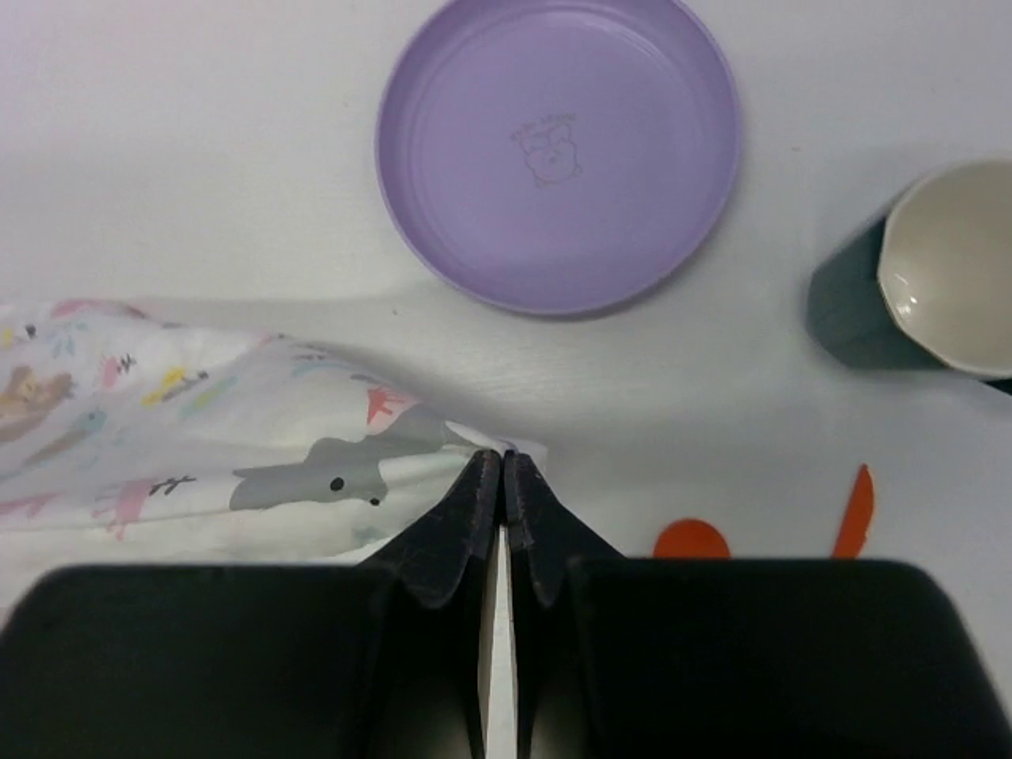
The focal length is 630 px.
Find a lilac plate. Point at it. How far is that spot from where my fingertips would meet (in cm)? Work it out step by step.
Where the fingertips would meet: pixel (500, 464), depth ≈ 14.9 cm
Lilac plate: pixel (560, 135), depth ≈ 36.0 cm
Ahead = object depth - fingertip depth = 36.0 - 14.9 = 21.1 cm
Right of the fingertips ≈ 3.5 cm
Down from the fingertips ≈ -16.1 cm
Straight-line distance = sqrt(ahead^2 + right^2 + down^2) = sqrt(21.1^2 + 3.5^2 + (-16.1)^2) = 26.8 cm
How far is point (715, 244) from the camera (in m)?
0.347
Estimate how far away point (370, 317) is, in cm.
36.6
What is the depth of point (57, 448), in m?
0.345
